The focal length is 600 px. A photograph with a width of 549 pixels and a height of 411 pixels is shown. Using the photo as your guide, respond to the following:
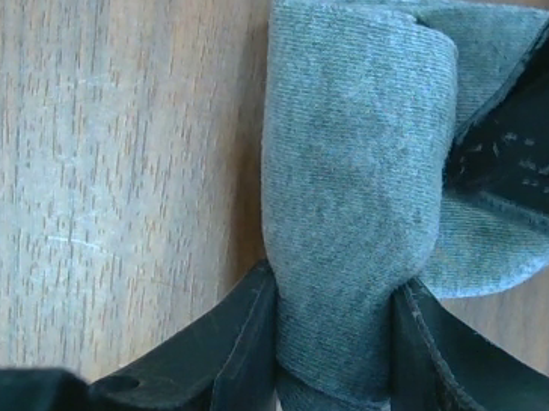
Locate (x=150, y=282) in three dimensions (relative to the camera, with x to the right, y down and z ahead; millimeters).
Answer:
(-33, 21, 165)

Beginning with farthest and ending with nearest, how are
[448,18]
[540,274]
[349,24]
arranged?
[540,274] > [448,18] > [349,24]

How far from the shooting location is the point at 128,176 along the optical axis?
6.25 inches

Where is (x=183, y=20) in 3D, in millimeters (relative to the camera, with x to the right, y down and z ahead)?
(-23, -47, 152)

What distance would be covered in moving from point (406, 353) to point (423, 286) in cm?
3.5

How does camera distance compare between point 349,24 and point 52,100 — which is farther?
point 52,100

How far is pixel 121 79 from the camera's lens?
6.06 inches

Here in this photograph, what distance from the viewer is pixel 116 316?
16.6 cm

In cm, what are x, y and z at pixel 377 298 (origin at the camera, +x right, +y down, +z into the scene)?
(2.1, 1.9, 12.1)

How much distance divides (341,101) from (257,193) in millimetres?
50

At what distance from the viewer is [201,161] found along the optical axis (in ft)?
0.52

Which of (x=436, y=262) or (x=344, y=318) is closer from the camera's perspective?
(x=344, y=318)

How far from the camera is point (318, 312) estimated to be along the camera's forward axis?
0.405 ft

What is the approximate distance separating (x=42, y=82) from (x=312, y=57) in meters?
0.07

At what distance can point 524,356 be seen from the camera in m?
0.18

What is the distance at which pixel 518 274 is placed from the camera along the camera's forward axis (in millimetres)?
158

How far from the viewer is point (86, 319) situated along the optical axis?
6.52 inches

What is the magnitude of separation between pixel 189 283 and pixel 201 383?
90mm

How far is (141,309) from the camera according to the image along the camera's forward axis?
166 millimetres

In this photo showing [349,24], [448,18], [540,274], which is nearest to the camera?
[349,24]

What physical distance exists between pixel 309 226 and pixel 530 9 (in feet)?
0.27
